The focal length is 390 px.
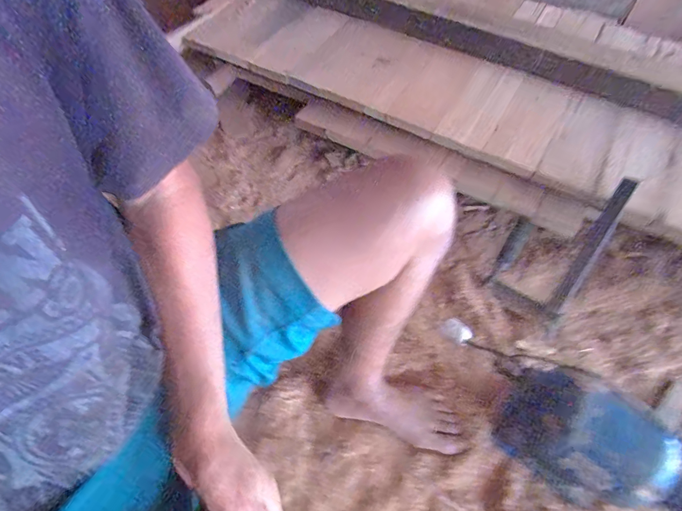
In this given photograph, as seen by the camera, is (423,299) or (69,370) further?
(423,299)

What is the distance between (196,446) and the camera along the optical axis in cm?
32.8

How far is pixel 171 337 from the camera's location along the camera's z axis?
0.36 m

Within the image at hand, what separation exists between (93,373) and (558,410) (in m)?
0.55

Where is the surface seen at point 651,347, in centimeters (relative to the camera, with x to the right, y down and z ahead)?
(57.5, 16.9, 71.5)

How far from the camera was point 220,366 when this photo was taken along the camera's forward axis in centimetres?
35.7

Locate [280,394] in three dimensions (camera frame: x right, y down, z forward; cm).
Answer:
(-10.6, 24.2, 67.2)

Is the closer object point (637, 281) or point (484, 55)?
point (637, 281)

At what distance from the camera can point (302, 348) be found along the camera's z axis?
479 mm

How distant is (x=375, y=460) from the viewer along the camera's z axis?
62.9 centimetres

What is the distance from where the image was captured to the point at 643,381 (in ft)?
2.25

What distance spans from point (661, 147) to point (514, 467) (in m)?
0.62

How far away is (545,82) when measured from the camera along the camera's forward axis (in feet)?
2.71

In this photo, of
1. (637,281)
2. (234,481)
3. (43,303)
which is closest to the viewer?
(43,303)

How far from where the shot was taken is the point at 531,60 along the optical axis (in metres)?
0.81

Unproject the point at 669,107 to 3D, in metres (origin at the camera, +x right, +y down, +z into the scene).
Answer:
(0.613, -0.277, 0.721)

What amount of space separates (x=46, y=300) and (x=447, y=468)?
607mm

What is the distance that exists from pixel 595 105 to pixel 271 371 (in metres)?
0.81

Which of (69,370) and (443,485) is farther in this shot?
(443,485)

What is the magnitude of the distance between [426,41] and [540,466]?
0.90m

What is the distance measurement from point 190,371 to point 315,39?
0.96 meters

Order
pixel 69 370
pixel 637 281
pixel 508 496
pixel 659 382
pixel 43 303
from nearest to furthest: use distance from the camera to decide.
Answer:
pixel 43 303 → pixel 69 370 → pixel 508 496 → pixel 659 382 → pixel 637 281

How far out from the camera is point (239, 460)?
1.102 ft
